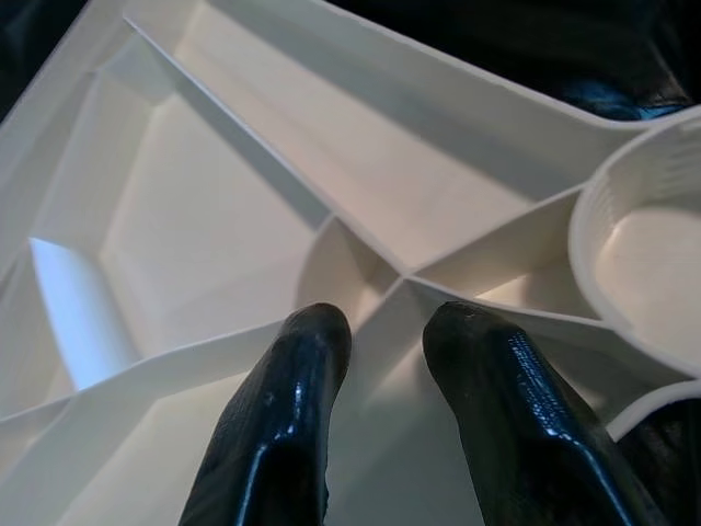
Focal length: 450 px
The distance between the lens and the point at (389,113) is 5.9 in.
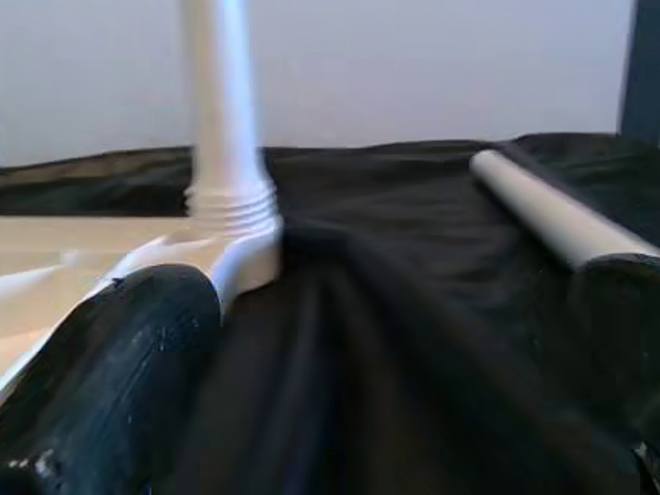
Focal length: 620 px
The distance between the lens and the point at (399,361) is 10.0 in.
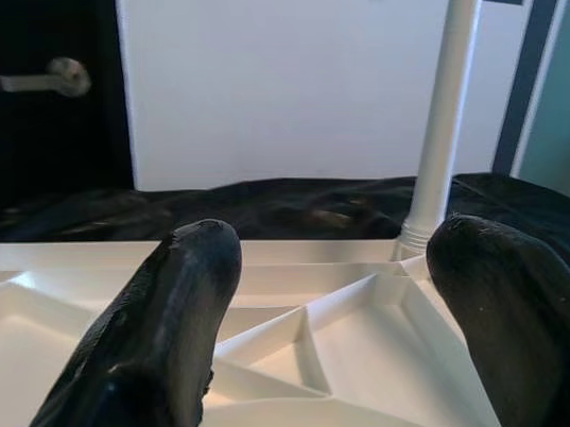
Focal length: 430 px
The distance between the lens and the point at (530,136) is 40.2 in.
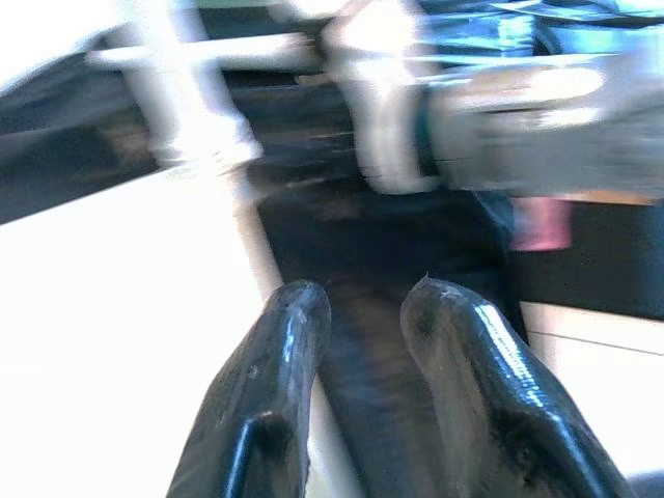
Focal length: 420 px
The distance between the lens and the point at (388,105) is 7.0 in.
